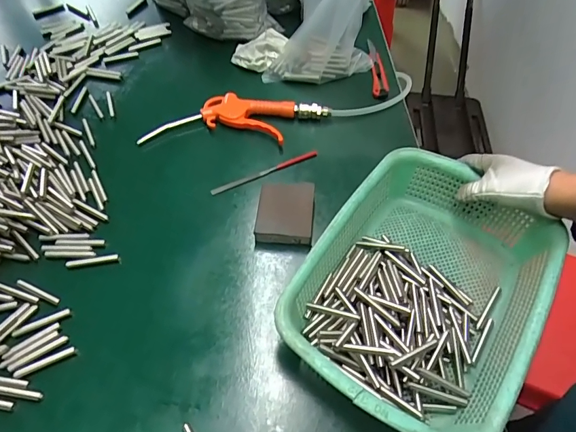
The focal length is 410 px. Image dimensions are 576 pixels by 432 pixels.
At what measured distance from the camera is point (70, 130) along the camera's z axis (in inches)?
23.46

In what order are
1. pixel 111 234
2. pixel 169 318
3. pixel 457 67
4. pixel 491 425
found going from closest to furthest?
pixel 491 425 < pixel 169 318 < pixel 111 234 < pixel 457 67

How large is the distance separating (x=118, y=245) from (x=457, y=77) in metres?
1.95

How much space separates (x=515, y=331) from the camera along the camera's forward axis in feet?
1.30

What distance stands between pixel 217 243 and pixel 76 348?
0.19 meters

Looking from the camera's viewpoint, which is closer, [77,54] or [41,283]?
[41,283]

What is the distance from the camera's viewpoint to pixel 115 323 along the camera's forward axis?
442mm

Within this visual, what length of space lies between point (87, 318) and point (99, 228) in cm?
11.7

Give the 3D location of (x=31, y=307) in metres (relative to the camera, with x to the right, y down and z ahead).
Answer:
(-0.281, 0.100, 0.446)

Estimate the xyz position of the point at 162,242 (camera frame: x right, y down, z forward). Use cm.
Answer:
(-15.7, 3.3, 50.8)

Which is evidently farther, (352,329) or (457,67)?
(457,67)

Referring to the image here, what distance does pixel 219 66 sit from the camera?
71.8 centimetres

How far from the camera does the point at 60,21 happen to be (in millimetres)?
761

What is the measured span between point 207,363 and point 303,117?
14.95 inches

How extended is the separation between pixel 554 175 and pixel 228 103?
43.4 cm

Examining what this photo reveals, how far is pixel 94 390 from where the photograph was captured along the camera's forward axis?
16.00 inches

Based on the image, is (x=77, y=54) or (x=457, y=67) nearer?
(x=77, y=54)

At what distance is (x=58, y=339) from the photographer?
1.394 ft

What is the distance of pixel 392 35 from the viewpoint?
78.89 inches

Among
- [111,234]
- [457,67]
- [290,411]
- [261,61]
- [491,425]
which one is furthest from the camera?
[457,67]

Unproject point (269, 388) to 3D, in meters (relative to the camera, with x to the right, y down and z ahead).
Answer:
(-0.019, 0.174, 0.409)

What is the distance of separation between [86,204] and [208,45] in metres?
0.38

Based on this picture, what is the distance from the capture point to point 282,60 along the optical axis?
68.1 cm
